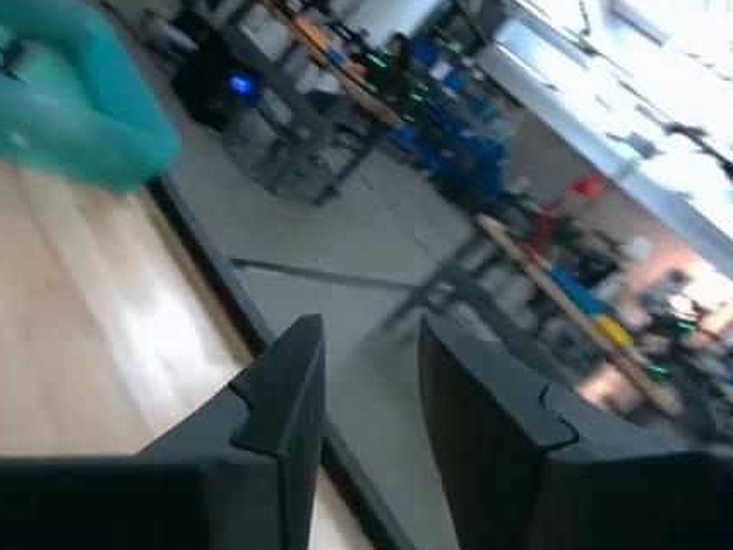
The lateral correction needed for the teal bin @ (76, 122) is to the left.
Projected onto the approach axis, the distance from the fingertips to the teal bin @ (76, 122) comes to 13.1 inches.
